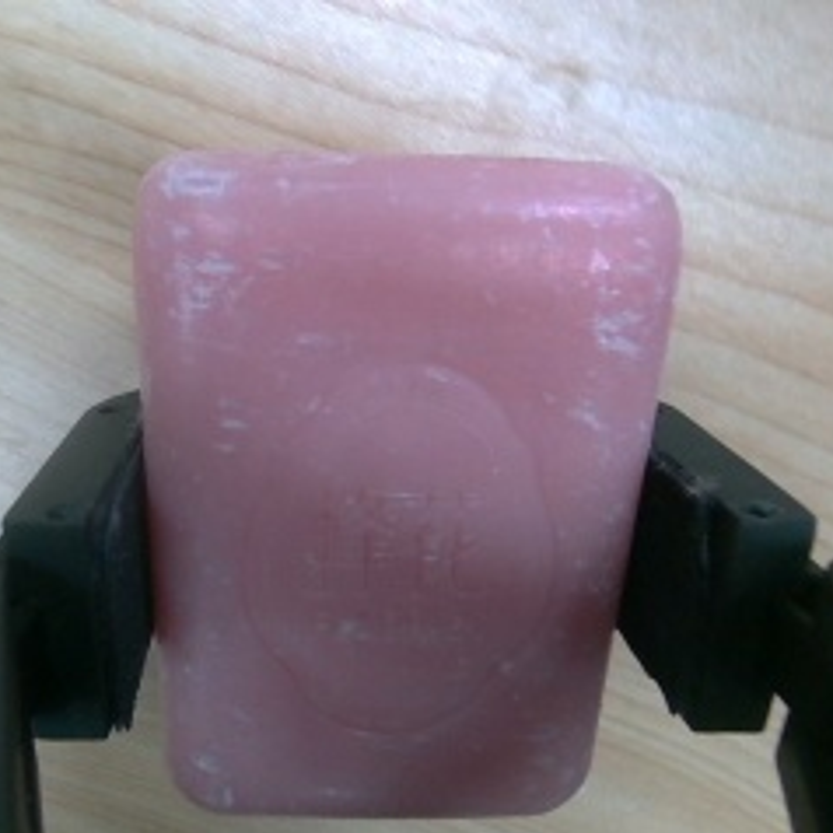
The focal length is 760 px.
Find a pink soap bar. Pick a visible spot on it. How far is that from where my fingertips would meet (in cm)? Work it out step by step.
Where the fingertips would meet: pixel (390, 478), depth: about 11.2 cm
Pink soap bar: pixel (407, 306), depth: about 6.0 cm
Forward = object depth - fingertip depth = 6.0 - 11.2 = -5.2 cm
Right of the fingertips: about -0.3 cm
Down from the fingertips: about -1.7 cm
Straight-line distance = sqrt(forward^2 + right^2 + down^2) = sqrt((-5.2)^2 + (-0.3)^2 + (-1.7)^2) = 5.5 cm
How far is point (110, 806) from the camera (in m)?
0.13
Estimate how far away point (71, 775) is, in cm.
12.7
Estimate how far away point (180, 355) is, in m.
0.06
